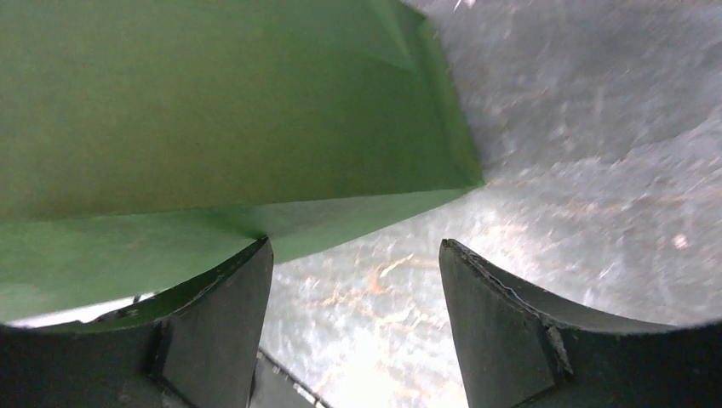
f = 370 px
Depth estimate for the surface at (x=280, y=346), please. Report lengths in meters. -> 0.375 m
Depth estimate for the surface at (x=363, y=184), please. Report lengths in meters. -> 0.144 m
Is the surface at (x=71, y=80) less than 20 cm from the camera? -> yes
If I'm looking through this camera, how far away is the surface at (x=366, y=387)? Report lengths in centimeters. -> 29.8 cm
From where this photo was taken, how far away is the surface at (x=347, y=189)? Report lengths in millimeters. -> 138 mm
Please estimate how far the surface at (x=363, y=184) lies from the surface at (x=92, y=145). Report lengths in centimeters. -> 8.7 cm
